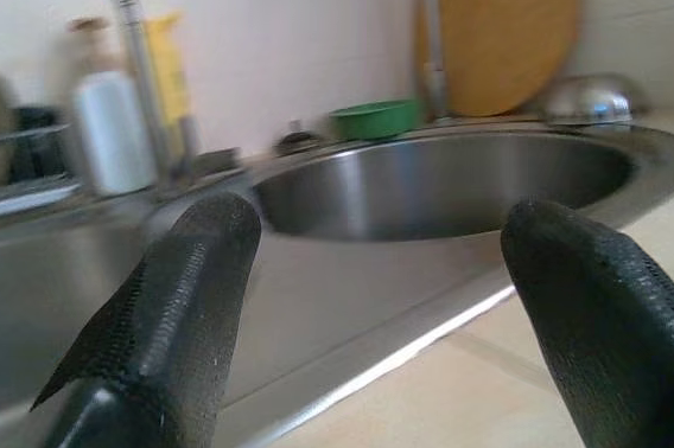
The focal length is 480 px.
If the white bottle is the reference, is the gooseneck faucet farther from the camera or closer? farther
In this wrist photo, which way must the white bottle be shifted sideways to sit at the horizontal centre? right
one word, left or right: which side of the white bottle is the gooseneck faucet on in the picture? right
